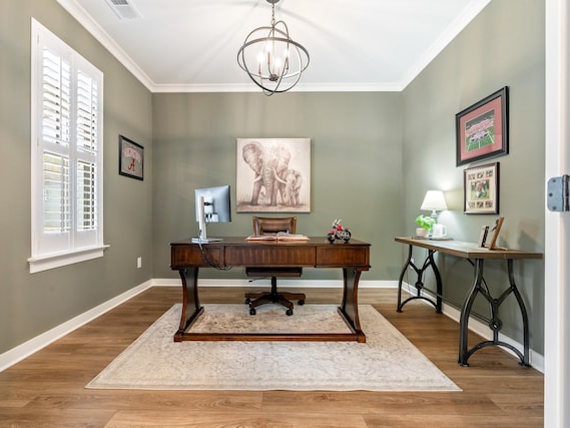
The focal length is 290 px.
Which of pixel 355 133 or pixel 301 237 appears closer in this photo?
pixel 301 237

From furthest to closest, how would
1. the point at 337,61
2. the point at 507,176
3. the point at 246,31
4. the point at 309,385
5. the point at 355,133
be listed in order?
the point at 355,133 > the point at 337,61 > the point at 246,31 > the point at 507,176 > the point at 309,385

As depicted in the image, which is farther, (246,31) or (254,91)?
(254,91)

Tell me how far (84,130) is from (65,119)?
247 mm

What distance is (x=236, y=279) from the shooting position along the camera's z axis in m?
3.97

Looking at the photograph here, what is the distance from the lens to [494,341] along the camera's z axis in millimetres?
1955

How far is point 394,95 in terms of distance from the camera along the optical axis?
13.2 feet

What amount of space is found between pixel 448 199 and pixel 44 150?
11.5ft

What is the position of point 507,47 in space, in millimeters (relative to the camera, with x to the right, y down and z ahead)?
(1628, -1220, 2197)

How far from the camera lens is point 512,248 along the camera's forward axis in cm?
213

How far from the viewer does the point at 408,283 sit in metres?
3.84

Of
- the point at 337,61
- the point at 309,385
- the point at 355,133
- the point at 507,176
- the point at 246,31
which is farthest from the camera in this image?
the point at 355,133

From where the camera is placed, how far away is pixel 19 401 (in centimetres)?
150

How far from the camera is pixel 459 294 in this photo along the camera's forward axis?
9.14 feet

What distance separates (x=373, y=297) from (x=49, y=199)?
3.35 meters

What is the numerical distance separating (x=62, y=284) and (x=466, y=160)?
356cm

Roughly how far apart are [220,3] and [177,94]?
1798 mm

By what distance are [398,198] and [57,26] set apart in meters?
3.99

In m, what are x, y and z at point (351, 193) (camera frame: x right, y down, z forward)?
(0.90, -0.27, 4.04)

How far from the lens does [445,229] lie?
293 centimetres

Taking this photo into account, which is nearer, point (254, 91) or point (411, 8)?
point (411, 8)

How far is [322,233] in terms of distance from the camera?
158 inches

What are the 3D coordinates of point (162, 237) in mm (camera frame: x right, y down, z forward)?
(-1697, 319, 4001)
